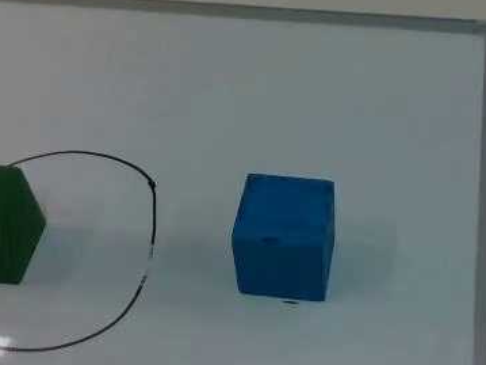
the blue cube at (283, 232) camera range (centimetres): 43
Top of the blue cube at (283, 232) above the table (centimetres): 5
